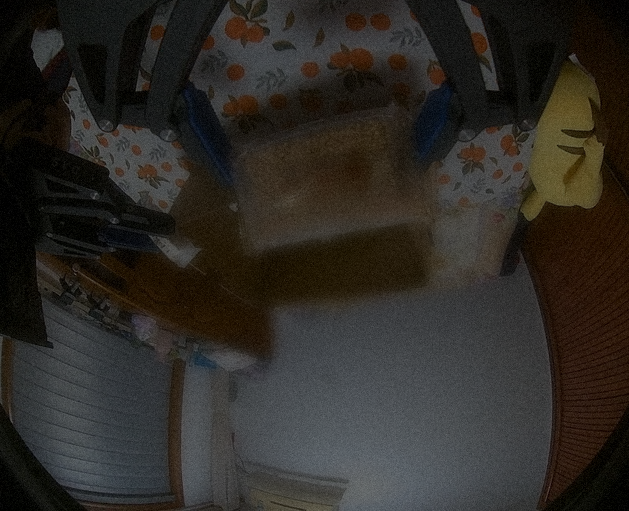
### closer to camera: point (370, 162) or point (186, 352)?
point (370, 162)

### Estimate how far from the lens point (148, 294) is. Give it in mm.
1133 mm

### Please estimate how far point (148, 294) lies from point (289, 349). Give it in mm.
1446 mm

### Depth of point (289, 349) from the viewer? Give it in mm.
2182 mm

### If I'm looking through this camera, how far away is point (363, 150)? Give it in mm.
91 mm

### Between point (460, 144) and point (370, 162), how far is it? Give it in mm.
259 mm

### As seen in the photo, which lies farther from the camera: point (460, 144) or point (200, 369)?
point (200, 369)

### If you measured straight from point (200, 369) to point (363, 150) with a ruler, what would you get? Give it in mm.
2246 mm

